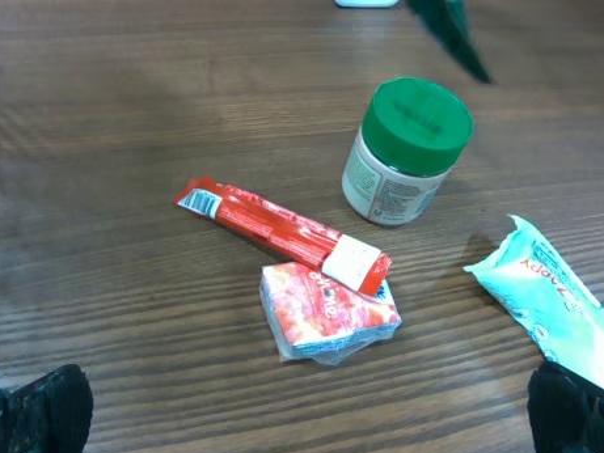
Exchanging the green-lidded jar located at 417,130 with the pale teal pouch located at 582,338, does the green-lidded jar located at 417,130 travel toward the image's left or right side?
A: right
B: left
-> A: right
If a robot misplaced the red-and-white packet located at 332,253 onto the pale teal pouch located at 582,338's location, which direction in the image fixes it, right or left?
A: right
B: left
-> B: left
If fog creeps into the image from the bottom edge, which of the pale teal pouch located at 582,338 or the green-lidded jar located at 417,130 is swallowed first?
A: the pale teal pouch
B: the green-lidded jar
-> A: the pale teal pouch
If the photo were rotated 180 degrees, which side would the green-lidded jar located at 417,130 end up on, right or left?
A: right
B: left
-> B: left
